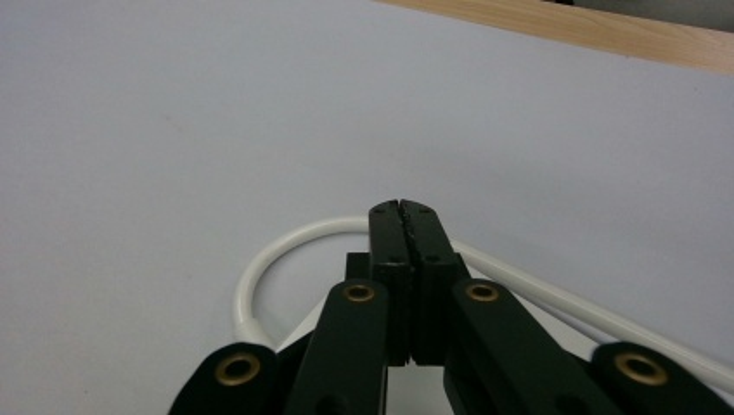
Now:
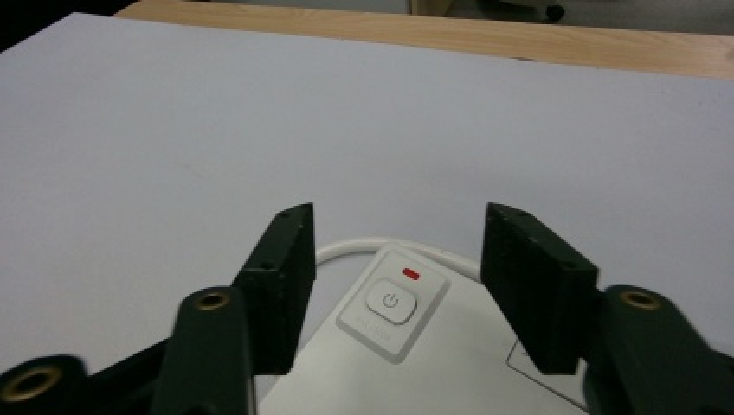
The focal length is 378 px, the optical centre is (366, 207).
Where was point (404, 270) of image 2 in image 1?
hidden
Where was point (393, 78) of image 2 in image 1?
[405, 44]
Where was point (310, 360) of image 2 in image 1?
hidden
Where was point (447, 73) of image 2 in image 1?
[464, 45]
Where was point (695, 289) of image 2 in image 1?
[716, 305]
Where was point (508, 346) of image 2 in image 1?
hidden
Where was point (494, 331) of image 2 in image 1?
hidden
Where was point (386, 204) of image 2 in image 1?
[388, 181]
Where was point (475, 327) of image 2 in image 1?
hidden
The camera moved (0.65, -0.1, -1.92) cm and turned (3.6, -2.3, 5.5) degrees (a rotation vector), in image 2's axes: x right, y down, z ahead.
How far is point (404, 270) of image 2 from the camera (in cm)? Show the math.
In image 1: hidden, so can't triangulate
Depth ~ 14.7 cm
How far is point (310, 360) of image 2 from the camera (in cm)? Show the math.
In image 1: hidden, so can't triangulate
Depth ~ 13.3 cm
